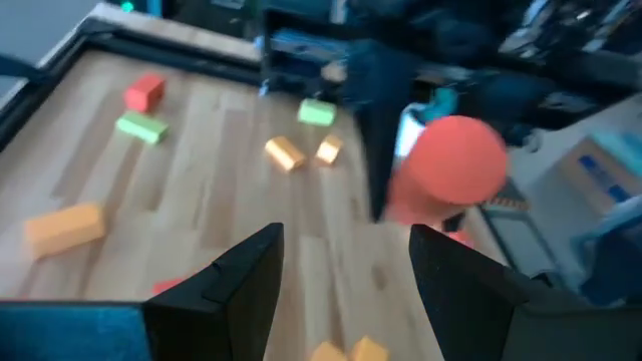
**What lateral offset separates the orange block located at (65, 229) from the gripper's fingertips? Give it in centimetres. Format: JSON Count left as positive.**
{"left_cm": 26.7}

